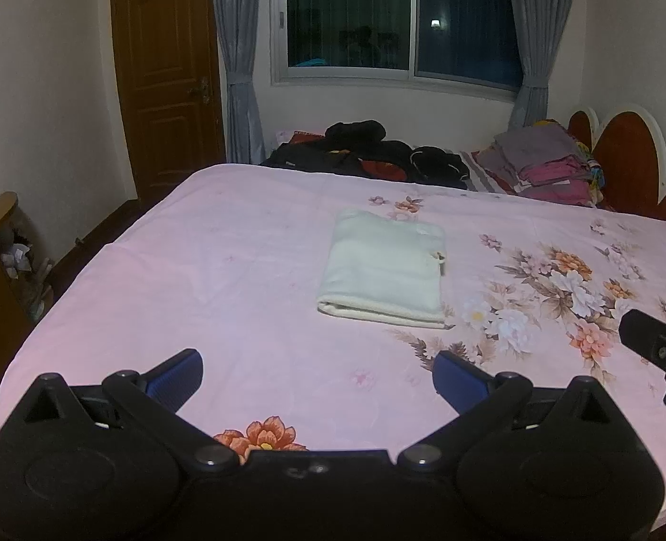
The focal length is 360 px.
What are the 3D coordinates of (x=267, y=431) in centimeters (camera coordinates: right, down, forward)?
(-6.9, 17.2, 34.6)

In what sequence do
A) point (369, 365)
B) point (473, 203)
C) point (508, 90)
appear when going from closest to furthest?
point (369, 365) < point (473, 203) < point (508, 90)

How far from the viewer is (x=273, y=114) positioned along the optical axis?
2.10 m

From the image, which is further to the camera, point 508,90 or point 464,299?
point 508,90

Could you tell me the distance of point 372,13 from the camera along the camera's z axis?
174.3 cm

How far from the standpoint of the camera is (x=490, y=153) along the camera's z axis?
1909 mm

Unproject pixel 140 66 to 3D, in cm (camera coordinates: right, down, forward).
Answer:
(-132.7, -142.9, 189.5)

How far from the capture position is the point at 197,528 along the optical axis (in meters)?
0.04

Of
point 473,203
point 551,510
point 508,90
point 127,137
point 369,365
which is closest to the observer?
point 551,510

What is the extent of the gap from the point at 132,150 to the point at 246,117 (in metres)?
1.03

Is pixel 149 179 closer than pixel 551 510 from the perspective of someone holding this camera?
No

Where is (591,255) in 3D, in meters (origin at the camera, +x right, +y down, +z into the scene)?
(0.592, -0.032, 0.653)

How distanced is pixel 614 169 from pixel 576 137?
470 millimetres

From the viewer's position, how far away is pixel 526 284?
0.57m

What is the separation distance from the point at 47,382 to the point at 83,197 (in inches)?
104.50

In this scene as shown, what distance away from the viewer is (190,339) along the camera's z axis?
438 millimetres

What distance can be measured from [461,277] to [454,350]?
17.4cm

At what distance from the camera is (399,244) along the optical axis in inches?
25.94

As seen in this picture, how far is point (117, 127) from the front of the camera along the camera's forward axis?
2.16 meters

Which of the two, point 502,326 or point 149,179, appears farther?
point 149,179

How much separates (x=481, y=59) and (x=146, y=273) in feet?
7.37

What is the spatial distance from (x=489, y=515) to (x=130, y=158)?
290.7 centimetres

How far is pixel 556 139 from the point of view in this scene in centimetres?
157.5
